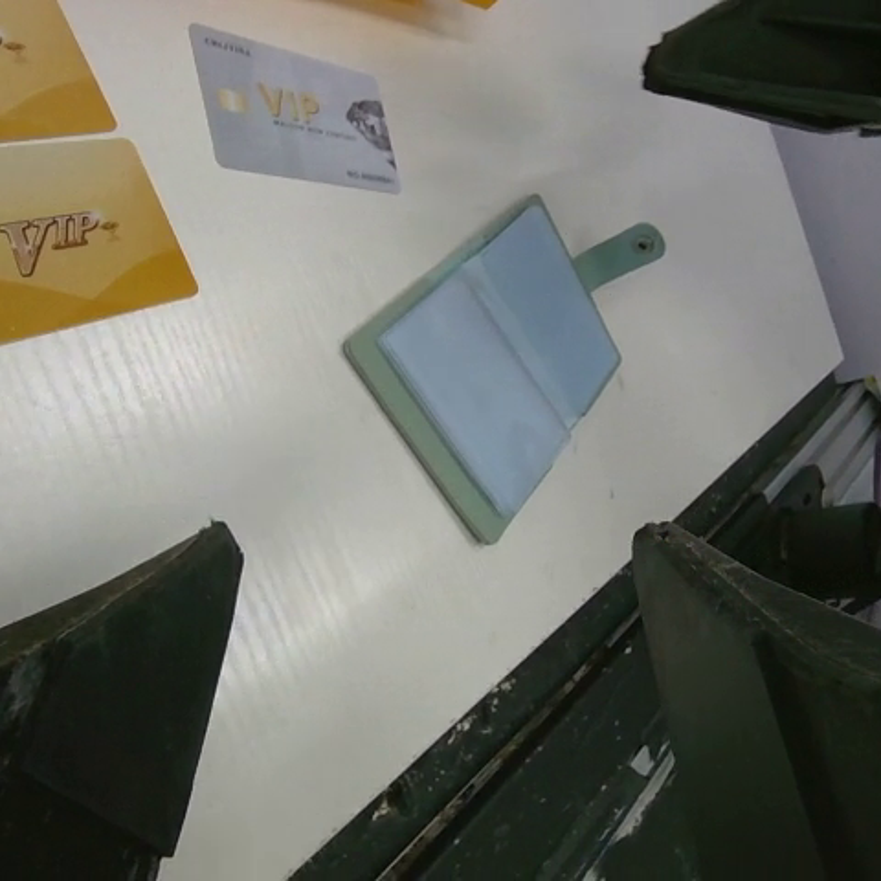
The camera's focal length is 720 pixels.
<question>To wedge a folded napkin into the gap between the golden-tan card @ column 11, row 243 and the silvery VIP card @ column 289, row 114, which side of the golden-tan card @ column 11, row 243 should it go against, from the camera's view: right or left?</question>
<answer>right</answer>
<question>Counting objects from the left edge of the photo, would the silvery VIP card @ column 289, row 114 be counted before the golden-tan card @ column 11, row 243?</question>
<answer>no</answer>
